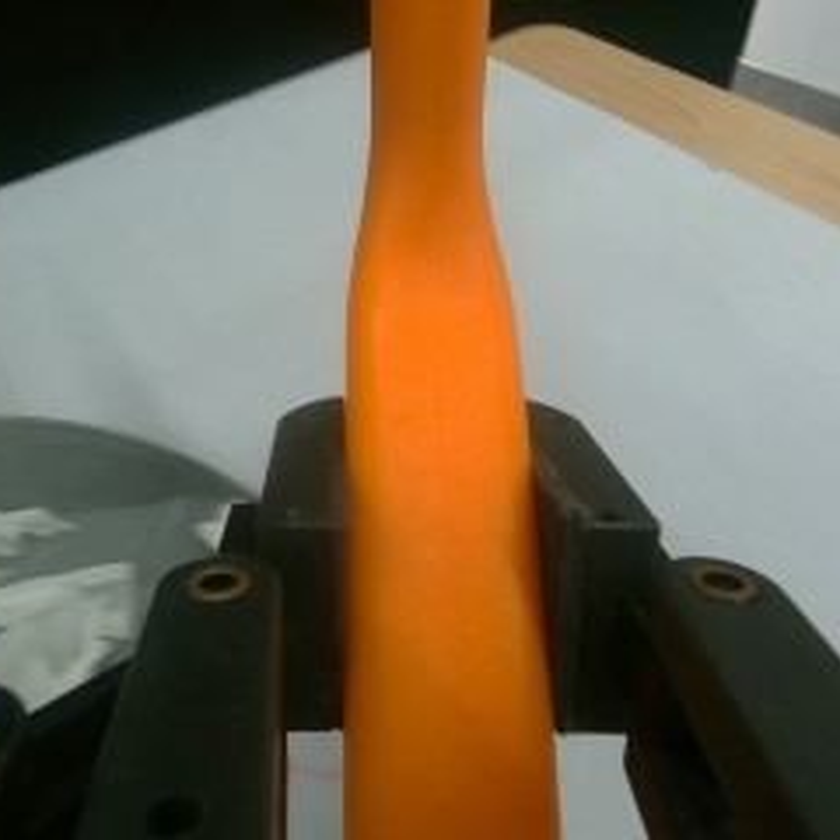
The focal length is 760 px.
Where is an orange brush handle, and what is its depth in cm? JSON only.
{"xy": [453, 778], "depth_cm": 7.4}
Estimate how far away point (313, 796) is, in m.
0.172
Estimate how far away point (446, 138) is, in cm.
10.1
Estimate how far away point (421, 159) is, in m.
0.102
